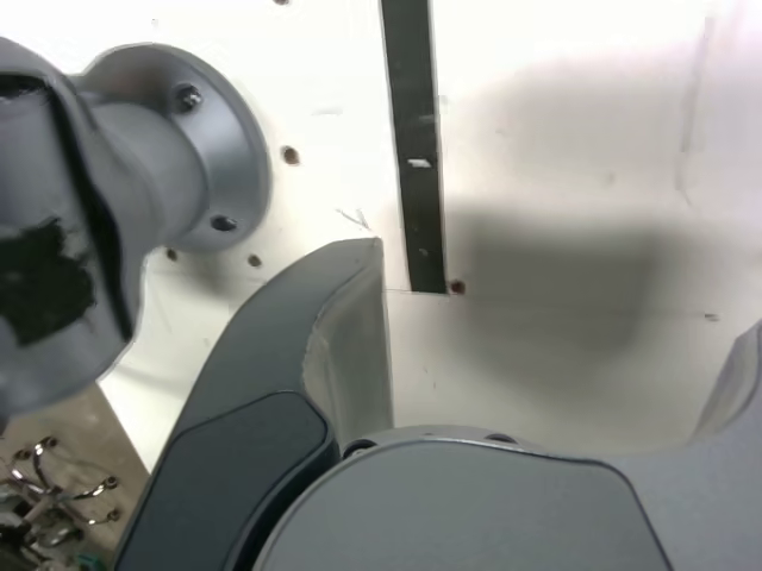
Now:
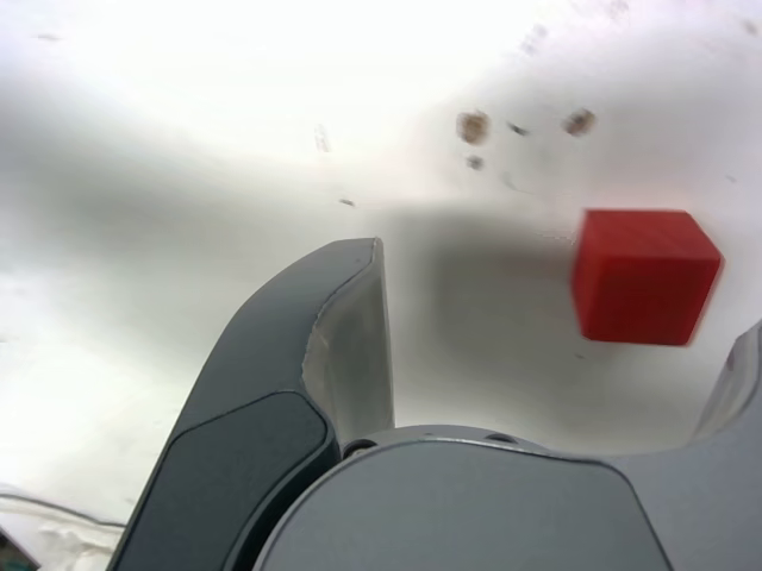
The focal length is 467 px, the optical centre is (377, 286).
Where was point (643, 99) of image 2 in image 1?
out of view
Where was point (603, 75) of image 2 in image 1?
out of view
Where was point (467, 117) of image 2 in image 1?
out of view
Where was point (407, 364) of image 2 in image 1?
out of view
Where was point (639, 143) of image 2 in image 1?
out of view
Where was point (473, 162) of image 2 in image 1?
out of view
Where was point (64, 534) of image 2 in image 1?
out of view
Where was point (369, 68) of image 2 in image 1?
out of view
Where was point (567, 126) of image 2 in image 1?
out of view
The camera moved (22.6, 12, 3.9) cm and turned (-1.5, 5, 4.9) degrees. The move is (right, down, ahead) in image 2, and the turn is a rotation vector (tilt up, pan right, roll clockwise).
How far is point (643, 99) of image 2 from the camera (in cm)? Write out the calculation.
Match in image 1: out of view, so can't triangulate
Depth ≈ 16.8 cm
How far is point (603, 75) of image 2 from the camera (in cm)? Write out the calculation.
Match in image 1: out of view, so can't triangulate
Depth ≈ 16.6 cm
